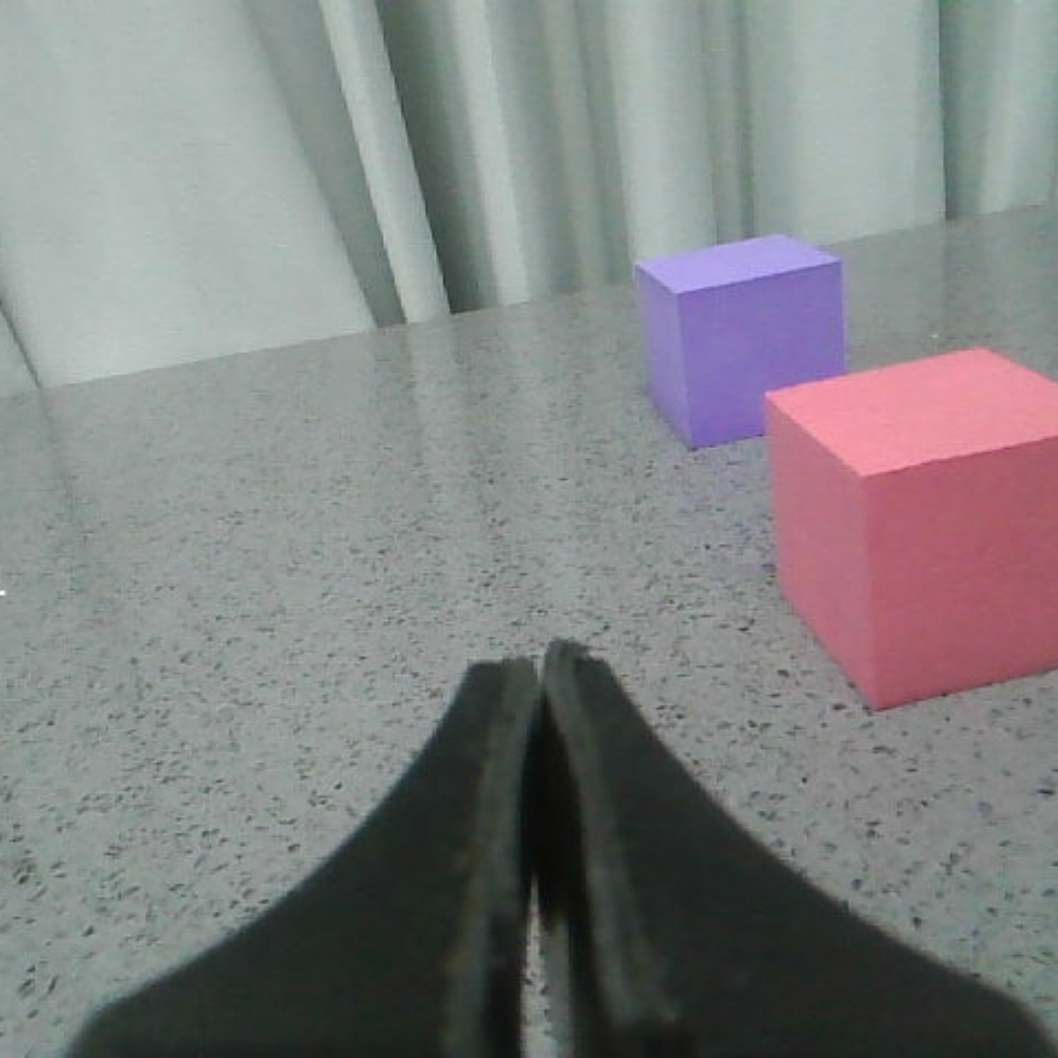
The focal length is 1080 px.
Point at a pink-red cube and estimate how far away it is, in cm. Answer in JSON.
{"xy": [953, 519], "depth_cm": 22.7}
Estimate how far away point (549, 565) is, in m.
0.332
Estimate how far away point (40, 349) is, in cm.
62.4
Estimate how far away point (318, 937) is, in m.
0.065
